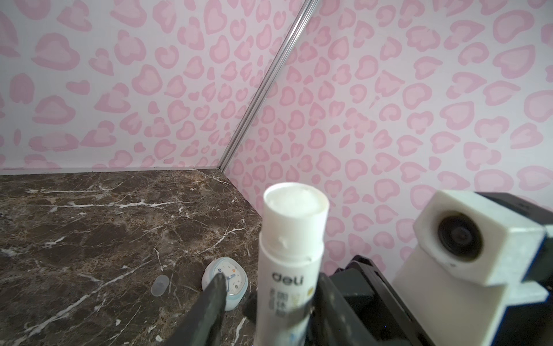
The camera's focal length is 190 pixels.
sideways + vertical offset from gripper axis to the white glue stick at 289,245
right by 7 mm and up by 37 mm
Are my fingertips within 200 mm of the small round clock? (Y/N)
N
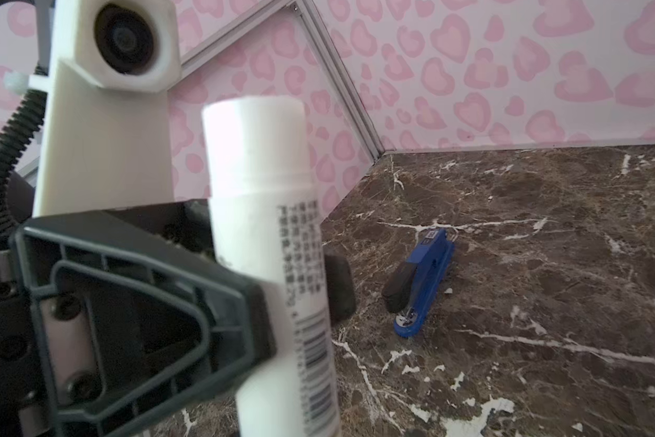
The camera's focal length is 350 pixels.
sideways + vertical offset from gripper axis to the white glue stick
left by 11 mm and up by 59 mm
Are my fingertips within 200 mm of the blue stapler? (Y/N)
N
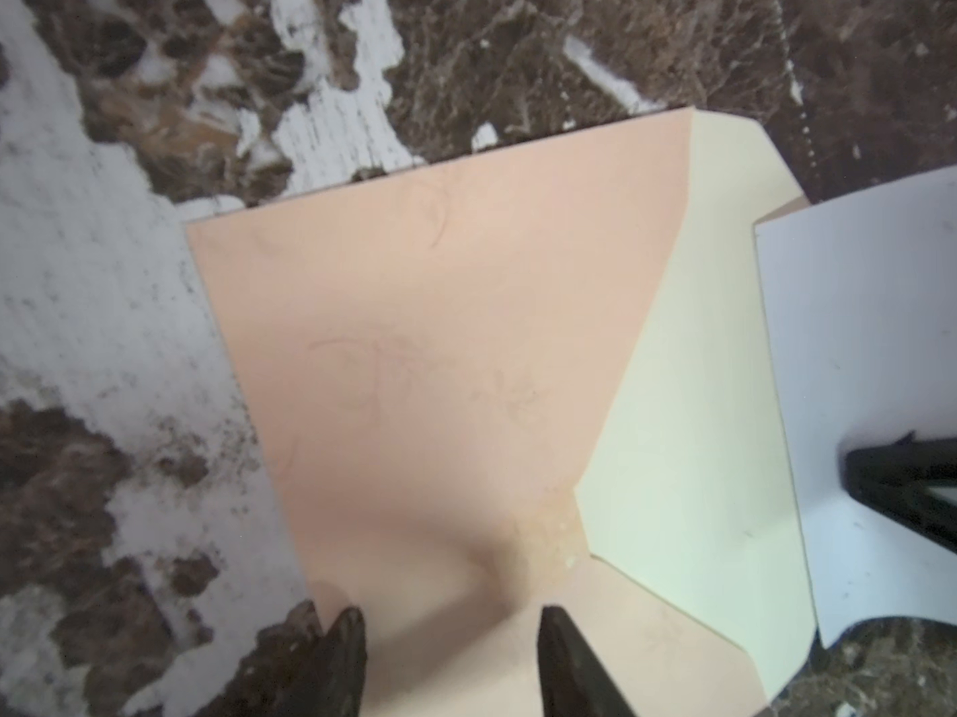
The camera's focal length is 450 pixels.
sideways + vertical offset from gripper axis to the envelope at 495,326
right by 11 mm and up by 52 mm
